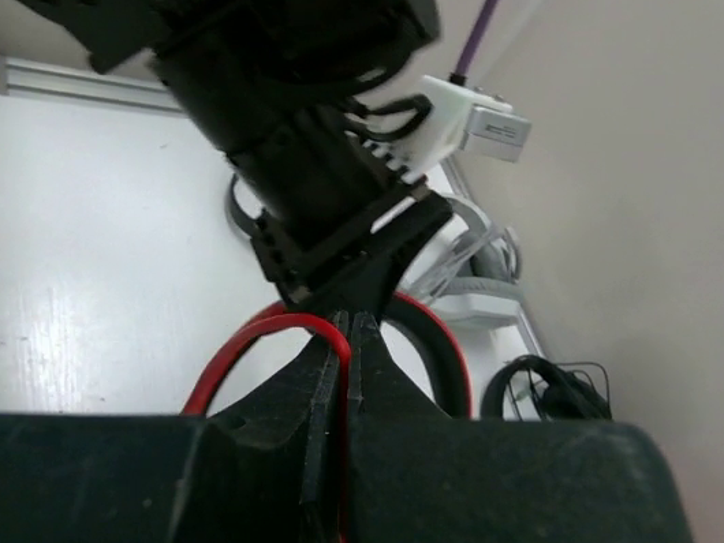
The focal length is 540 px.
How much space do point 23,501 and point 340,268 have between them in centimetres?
23.8

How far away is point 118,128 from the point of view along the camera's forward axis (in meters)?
0.598

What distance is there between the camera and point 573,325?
0.767m

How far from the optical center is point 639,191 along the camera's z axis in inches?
26.76

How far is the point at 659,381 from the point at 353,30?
0.643 m

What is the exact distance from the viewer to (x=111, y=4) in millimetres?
192

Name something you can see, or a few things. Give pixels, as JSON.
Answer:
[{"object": "thin red cable", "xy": [243, 343]}]

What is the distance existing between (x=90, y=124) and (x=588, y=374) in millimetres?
704

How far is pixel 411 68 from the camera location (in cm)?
83.7

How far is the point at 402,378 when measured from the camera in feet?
0.316

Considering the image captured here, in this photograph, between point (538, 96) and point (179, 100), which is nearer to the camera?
point (179, 100)

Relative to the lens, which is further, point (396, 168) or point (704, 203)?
point (704, 203)

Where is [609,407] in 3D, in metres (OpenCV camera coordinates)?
(0.336, 0.184, 0.722)

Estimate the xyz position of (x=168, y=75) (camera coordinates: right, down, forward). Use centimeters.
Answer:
(-8.0, -8.1, 21.9)

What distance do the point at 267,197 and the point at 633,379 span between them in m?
0.617

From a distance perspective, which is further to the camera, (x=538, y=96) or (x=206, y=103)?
(x=538, y=96)

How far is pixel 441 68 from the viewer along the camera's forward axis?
2.816ft

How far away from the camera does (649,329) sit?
675 mm
